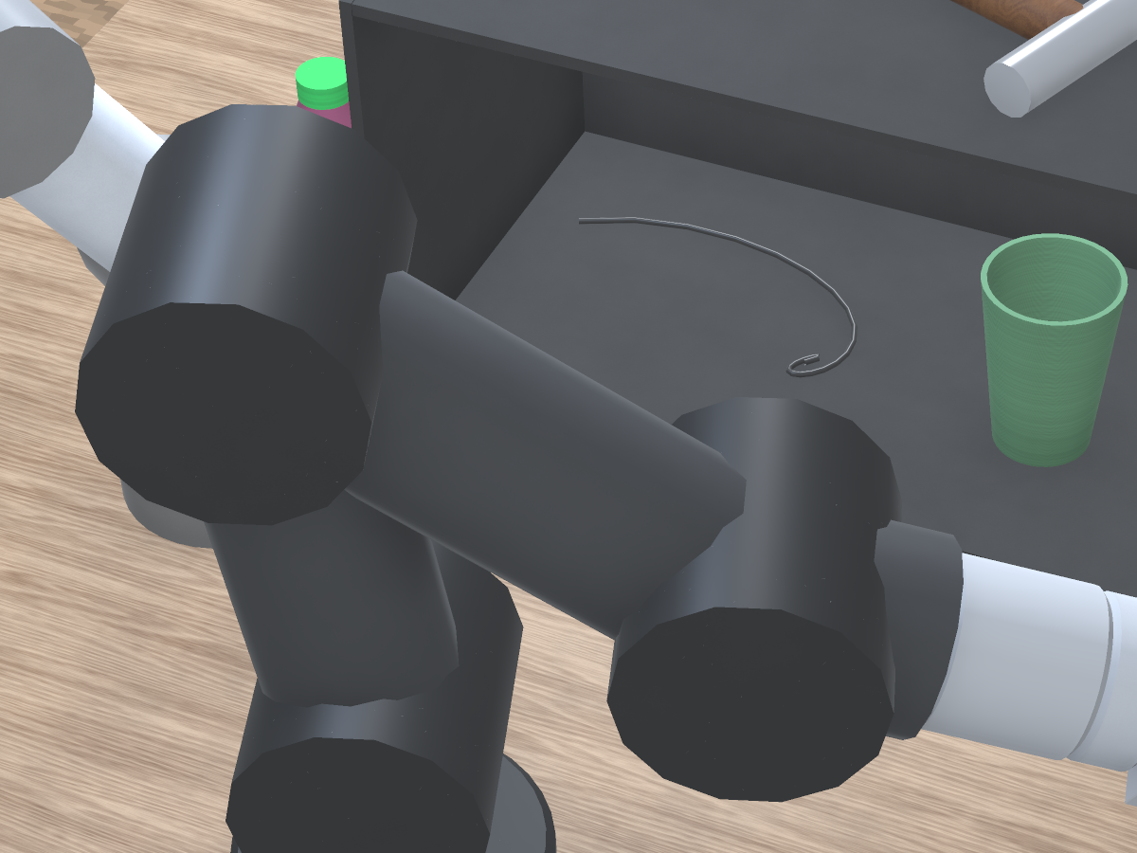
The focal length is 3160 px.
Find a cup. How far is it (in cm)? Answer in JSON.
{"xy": [1044, 356], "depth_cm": 152.1}
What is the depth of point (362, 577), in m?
1.22
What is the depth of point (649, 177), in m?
1.77
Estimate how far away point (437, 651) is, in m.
1.27
